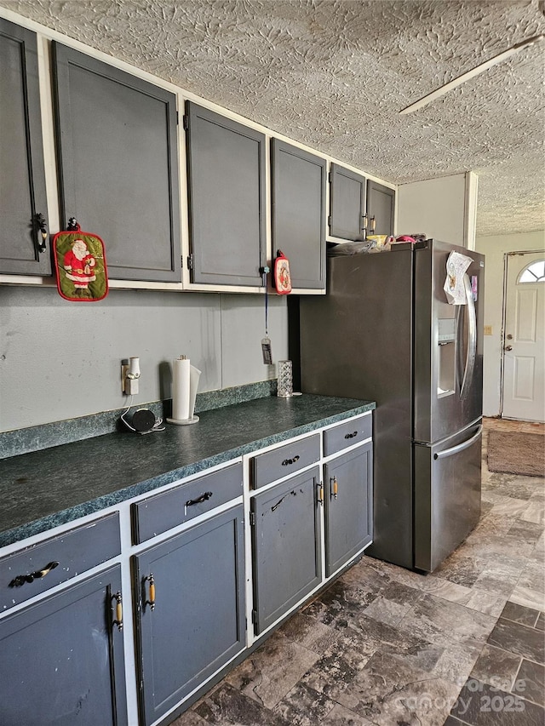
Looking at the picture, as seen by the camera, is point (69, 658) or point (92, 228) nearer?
point (69, 658)

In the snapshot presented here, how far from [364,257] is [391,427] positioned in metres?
0.94

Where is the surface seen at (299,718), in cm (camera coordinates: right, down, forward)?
(9, 123, 167)

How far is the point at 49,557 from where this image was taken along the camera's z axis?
122cm

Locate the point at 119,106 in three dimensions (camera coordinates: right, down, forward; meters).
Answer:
(-0.55, -0.92, 1.73)

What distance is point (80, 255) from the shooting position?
62.7 inches

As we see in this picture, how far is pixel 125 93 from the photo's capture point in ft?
5.75

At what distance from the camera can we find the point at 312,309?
2.92 m

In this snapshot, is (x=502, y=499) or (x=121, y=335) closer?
(x=121, y=335)

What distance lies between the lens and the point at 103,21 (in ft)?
4.93

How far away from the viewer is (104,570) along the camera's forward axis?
135 cm

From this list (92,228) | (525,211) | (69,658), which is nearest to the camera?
(69,658)

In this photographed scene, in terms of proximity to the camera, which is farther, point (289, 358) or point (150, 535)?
point (289, 358)

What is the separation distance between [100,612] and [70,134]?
1.47 metres

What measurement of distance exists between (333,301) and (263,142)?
94 cm

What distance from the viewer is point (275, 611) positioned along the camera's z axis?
2.00 meters

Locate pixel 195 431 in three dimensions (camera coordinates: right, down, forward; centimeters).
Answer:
(-33, 29, 205)

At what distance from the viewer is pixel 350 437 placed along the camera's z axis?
2471 millimetres

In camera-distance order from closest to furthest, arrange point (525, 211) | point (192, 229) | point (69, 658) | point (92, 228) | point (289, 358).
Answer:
point (69, 658)
point (92, 228)
point (192, 229)
point (289, 358)
point (525, 211)

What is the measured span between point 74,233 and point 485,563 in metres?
2.64

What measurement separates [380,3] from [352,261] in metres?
1.38

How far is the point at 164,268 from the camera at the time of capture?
1908 mm

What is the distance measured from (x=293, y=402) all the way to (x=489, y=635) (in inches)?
55.0
